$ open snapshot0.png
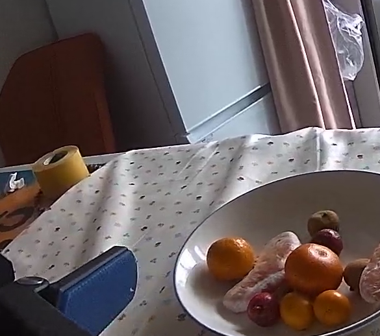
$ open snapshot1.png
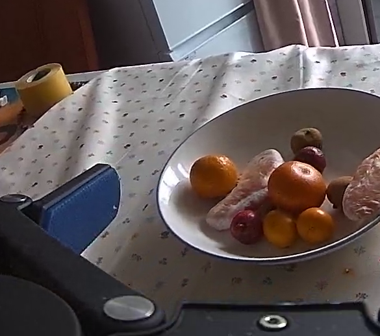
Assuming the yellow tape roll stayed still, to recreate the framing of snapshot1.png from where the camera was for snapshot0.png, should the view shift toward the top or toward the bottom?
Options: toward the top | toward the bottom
toward the bottom
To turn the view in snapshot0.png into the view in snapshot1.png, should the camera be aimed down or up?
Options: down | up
down
